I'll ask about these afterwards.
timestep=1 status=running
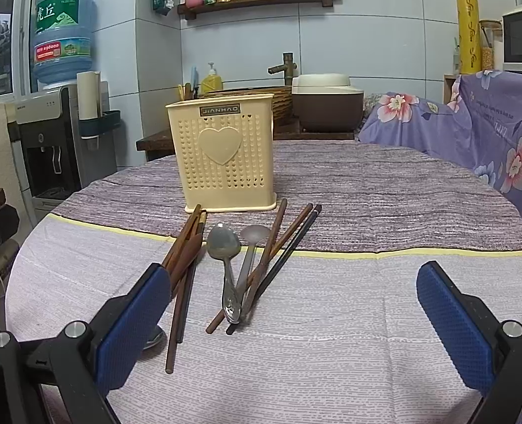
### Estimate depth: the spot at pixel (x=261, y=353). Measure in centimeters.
20 cm

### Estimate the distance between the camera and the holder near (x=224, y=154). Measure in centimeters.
40 cm

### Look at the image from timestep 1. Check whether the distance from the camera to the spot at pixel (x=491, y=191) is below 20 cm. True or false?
False

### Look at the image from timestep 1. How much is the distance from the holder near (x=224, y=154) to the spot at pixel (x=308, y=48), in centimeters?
110 cm

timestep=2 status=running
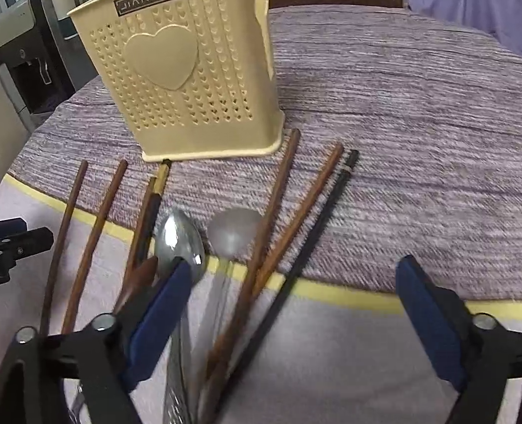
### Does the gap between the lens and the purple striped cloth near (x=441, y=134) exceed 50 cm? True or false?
False

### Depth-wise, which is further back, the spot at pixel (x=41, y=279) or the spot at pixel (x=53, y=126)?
The spot at pixel (x=53, y=126)

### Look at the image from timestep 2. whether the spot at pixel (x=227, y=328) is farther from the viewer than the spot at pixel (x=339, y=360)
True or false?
True

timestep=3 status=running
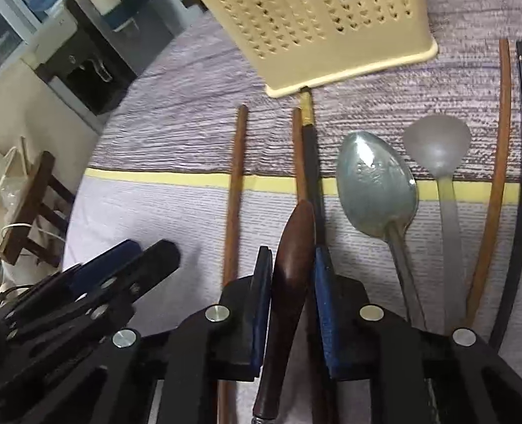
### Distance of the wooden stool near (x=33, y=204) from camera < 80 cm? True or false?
True

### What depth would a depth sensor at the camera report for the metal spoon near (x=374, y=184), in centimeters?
13 cm

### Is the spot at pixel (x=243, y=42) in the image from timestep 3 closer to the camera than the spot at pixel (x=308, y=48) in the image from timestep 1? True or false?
True

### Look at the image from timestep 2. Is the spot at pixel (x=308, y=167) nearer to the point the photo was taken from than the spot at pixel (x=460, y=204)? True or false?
False

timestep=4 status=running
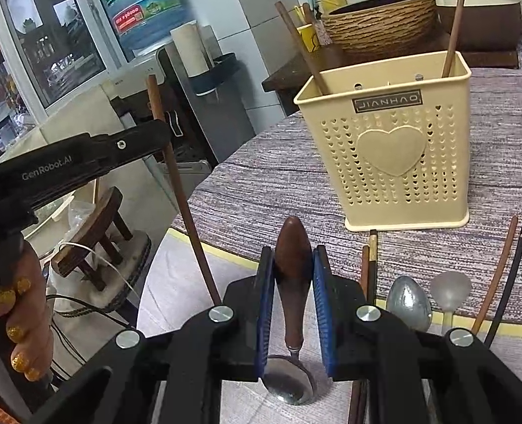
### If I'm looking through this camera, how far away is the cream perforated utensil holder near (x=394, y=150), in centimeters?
23 cm

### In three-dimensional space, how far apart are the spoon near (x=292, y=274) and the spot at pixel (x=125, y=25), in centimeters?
105 cm

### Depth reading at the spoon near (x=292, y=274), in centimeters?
12 cm

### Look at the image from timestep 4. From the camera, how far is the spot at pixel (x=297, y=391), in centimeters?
19 cm

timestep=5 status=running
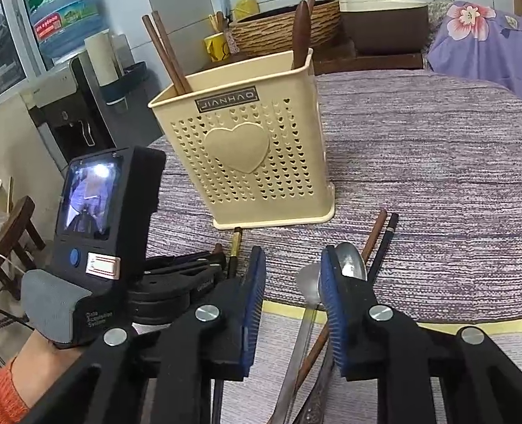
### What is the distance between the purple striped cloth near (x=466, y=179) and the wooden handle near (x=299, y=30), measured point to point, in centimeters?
23 cm

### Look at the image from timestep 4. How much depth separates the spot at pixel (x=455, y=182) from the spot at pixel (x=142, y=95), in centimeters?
73 cm

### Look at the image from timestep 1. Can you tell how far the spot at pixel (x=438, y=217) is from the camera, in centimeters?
34 cm

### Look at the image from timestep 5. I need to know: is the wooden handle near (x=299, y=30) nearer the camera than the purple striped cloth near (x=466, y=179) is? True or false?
True

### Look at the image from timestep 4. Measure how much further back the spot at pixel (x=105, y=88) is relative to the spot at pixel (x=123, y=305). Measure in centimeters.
37 cm

